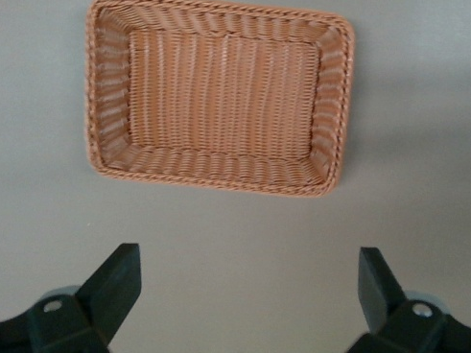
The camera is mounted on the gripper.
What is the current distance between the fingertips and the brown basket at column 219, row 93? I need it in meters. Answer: 0.404 m
